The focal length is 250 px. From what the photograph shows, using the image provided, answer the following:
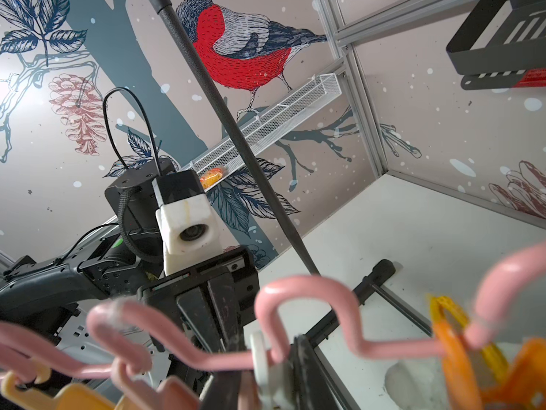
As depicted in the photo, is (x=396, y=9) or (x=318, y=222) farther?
(x=318, y=222)

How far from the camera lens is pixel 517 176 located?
0.523 m

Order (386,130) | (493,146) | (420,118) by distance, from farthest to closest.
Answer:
(386,130) → (420,118) → (493,146)

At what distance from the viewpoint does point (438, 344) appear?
0.089 meters

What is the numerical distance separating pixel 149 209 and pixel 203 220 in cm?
11.3

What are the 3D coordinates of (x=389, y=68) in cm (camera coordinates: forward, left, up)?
(64.0, -29.6, 32.5)

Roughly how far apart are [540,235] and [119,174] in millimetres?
919

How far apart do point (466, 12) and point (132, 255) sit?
64.4 cm

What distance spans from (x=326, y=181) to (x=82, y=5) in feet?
2.445

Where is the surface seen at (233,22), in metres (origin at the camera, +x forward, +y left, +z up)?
(0.610, 0.099, 0.421)

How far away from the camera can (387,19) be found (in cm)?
52.2

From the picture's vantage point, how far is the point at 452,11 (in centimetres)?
45.7

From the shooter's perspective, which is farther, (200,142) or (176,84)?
(200,142)

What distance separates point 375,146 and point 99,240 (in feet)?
2.629

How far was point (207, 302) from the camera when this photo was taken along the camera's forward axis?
19.4 cm

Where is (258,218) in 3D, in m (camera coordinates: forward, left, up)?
(0.809, 0.047, -0.042)

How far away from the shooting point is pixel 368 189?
81.7 centimetres

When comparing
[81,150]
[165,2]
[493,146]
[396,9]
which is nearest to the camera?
[165,2]

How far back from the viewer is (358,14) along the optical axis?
1.993 ft

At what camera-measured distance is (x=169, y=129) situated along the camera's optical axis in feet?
2.092

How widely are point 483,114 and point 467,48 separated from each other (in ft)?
0.820

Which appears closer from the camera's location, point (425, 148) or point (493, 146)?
point (493, 146)

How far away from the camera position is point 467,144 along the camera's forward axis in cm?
58.1
